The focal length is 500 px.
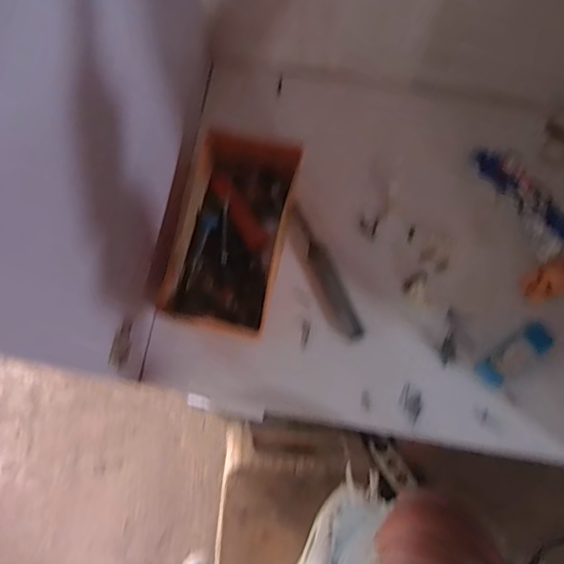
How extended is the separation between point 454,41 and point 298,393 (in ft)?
1.531

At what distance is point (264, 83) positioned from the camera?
0.718 metres

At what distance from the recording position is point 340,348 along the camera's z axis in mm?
622

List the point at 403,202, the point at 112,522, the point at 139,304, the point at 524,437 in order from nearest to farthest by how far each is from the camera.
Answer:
the point at 139,304 < the point at 524,437 < the point at 403,202 < the point at 112,522

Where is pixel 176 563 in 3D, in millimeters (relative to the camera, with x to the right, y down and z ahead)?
(-281, 750, 1335)

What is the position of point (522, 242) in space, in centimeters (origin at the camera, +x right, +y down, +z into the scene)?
(30.9, -5.1, 65.0)

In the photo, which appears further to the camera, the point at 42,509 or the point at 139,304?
the point at 42,509

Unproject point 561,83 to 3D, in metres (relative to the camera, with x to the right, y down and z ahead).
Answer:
(0.341, -0.243, 0.619)

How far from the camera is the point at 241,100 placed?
725 millimetres

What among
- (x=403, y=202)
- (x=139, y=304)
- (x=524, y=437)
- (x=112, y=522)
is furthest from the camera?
(x=112, y=522)

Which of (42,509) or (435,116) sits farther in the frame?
(42,509)

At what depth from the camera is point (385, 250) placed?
2.157 feet

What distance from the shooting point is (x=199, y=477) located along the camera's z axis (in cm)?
139.5

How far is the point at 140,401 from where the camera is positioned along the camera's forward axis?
1.427 metres

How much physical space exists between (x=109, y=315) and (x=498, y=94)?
0.542m

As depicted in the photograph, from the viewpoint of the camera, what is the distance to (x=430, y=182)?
698 mm

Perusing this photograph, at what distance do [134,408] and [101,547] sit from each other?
1.208 ft

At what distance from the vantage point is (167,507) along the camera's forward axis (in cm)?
136.9

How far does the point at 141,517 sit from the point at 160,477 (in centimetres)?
11.0

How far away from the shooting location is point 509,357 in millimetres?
599

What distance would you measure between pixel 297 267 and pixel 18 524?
125.6 centimetres

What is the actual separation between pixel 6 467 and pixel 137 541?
1.415 feet
